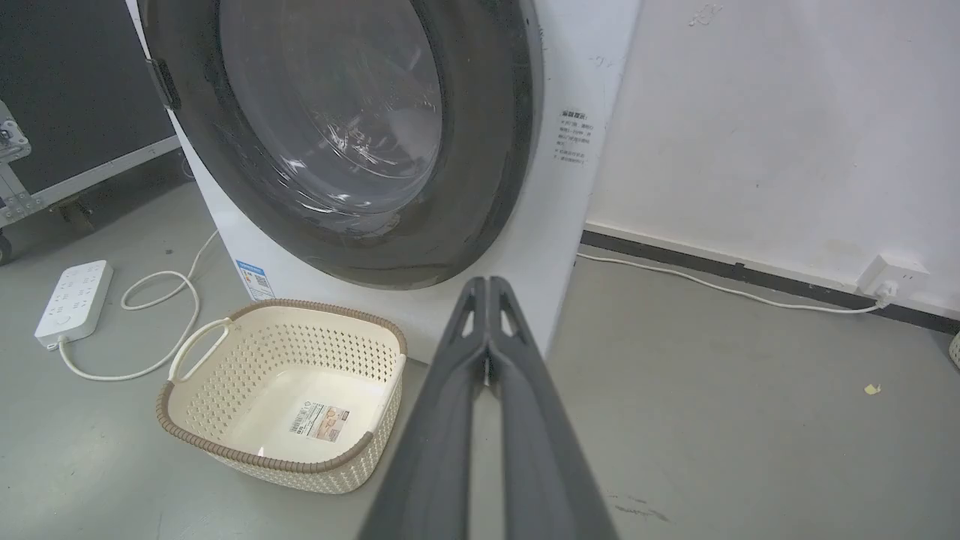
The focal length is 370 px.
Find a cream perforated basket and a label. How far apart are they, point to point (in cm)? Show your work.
Cream perforated basket: pixel (285, 400), depth ~ 62.9 cm
Label: pixel (321, 418), depth ~ 60.5 cm
Difference in the image plane ~ 7.7 cm
Depth difference = 62.9 - 60.5 = 2.4 cm
Straight-line distance = sqrt(difference in the image plane**2 + depth difference**2) = sqrt(7.7**2 + 2.4**2) = 8.1 cm
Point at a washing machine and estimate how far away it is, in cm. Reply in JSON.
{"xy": [391, 121], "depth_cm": 44.9}
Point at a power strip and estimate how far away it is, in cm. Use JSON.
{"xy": [71, 313], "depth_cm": 72.7}
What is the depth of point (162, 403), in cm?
45.5
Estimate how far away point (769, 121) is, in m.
0.71
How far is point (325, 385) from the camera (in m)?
0.65
